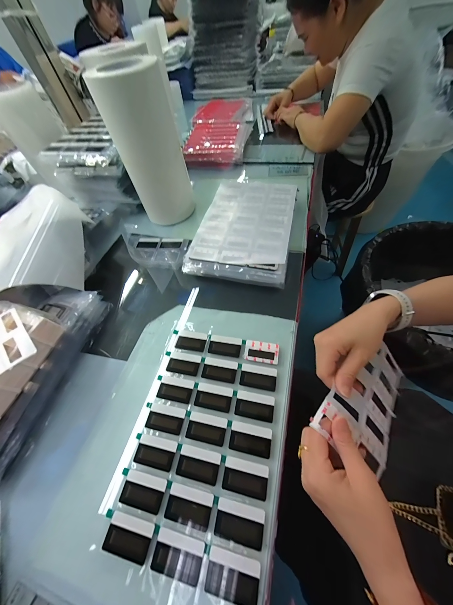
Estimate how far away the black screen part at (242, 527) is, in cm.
24.4
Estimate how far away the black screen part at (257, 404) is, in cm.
30.8
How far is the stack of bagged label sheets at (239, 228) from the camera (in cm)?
49.2
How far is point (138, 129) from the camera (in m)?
0.419
